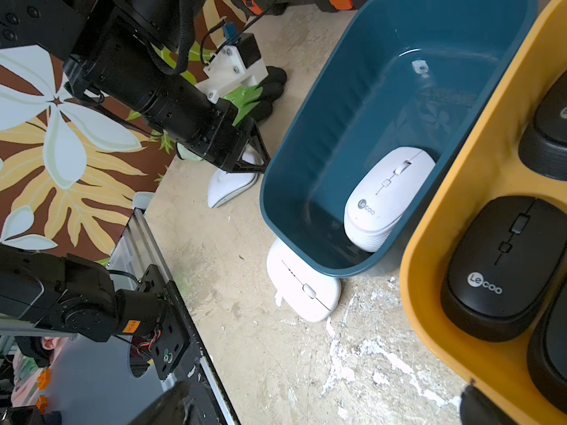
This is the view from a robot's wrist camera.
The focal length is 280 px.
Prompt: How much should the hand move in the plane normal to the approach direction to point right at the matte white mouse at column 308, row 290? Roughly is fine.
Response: It's 1 cm to the left and 7 cm down in the gripper's frame.

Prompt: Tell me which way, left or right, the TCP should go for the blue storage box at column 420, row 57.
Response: The blue storage box at column 420, row 57? right.

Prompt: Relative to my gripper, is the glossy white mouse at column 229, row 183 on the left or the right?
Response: Left, that's it.

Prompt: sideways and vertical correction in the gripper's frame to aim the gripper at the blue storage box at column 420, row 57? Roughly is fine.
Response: To line the gripper up with the blue storage box at column 420, row 57 in its own frame, it should move 10 cm to the right and 12 cm up.

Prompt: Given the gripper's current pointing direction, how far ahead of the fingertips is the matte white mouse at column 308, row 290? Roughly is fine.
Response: 16 cm or so.

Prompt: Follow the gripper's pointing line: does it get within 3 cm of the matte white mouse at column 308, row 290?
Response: No.

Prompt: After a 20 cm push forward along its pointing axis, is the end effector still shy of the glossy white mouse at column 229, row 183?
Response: Yes.

